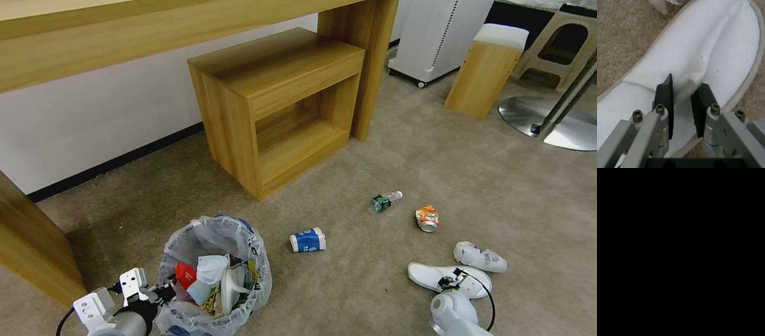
Which is the far one, point (637, 122) or point (713, 22)?
A. point (637, 122)
B. point (713, 22)
B
Is point (701, 48) more remote from the camera than point (603, 8)?
A. Yes
B. No
B
Guess how far point (624, 75) is from the lens.
A. 5.5in
B. 7.8in
A
does the camera sit more than 10in from point (748, 52)
A. Yes
B. No
B
what depth is point (679, 63) at
A. 7.4in
B. 4.8in
B
what is distance between point (701, 48) and point (624, 75)
A. 2.3in
B. 3.9in
B
